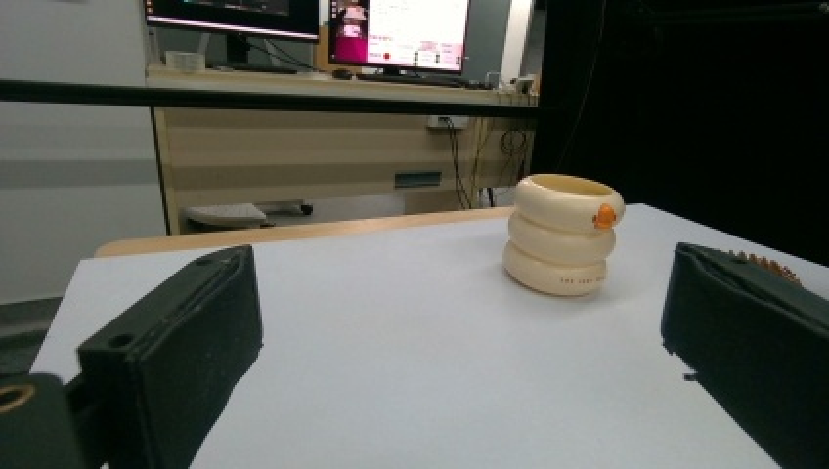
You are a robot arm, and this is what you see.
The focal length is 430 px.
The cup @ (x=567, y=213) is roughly 3.8 in across.
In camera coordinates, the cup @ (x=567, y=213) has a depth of 14.6 in.
